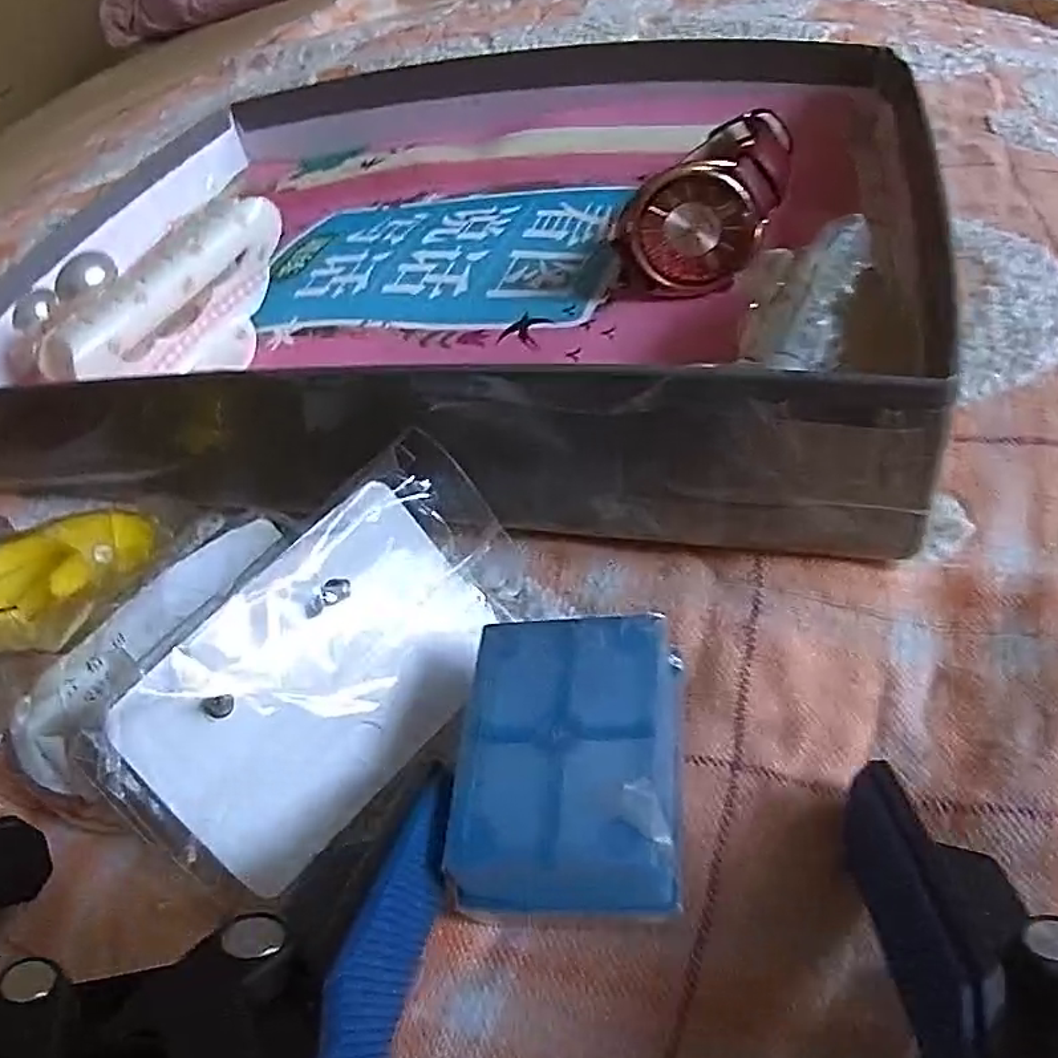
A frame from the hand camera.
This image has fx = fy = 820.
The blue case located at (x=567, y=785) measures 0.03 m across.
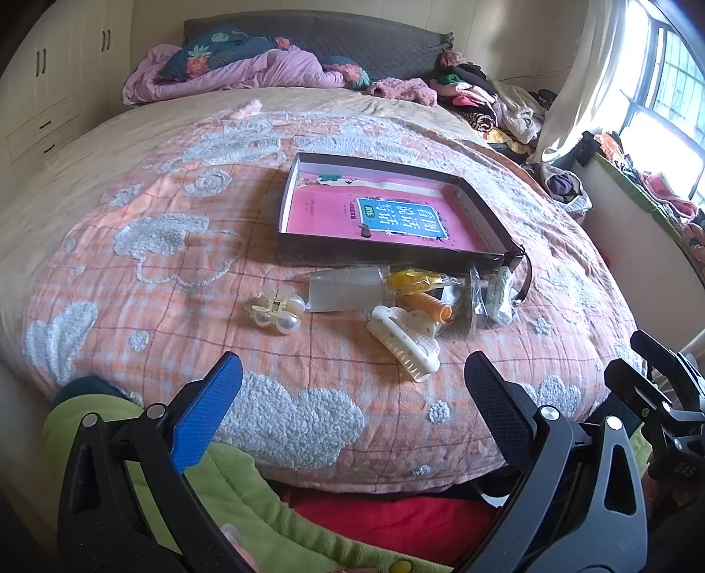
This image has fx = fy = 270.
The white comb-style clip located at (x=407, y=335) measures 0.05 m across.
